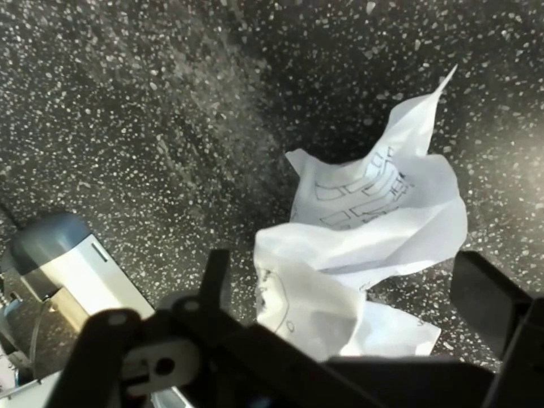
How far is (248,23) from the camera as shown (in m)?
0.191

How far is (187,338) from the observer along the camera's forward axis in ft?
0.344

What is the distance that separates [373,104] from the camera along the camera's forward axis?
19.3cm

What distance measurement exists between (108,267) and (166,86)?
0.133 metres

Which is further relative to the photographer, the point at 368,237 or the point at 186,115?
the point at 186,115

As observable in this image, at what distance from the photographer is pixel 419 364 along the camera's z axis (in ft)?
0.311

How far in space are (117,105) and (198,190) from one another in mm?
64

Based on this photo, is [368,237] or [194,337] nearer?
[194,337]

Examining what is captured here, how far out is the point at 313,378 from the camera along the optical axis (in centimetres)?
8.0

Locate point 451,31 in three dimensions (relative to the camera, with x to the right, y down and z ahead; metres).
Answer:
(0.074, -0.071, 0.172)

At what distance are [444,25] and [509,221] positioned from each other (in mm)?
96

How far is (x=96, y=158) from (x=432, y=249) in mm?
193

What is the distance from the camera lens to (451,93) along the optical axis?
0.597ft

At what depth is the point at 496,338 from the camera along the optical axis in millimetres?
132

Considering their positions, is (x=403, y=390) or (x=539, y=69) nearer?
(x=403, y=390)

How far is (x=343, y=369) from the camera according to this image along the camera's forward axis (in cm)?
9.1

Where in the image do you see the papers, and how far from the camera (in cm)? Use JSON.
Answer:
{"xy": [353, 254], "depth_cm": 16.8}

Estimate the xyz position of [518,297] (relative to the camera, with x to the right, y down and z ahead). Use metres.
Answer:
(0.074, 0.028, 0.126)
